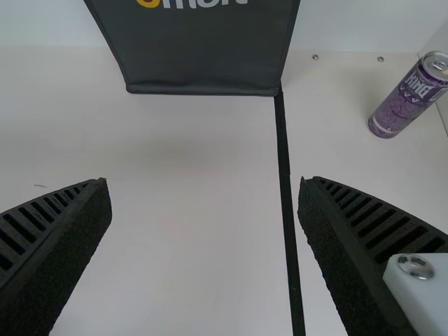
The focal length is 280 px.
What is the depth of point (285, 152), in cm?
48.8
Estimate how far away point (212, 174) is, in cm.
46.9
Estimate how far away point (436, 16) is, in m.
0.515
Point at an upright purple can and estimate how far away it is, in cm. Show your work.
Pixel: (411, 97)
Endpoints: (399, 84), (428, 108)
Size in pixels = √((428 − 399)² + (108 − 84)²) = 38 px
True size ≈ 5.6 cm
Distance from the camera = focal length × true size / size in pixels = 280 × 5.6 / 38 = 41.3 cm
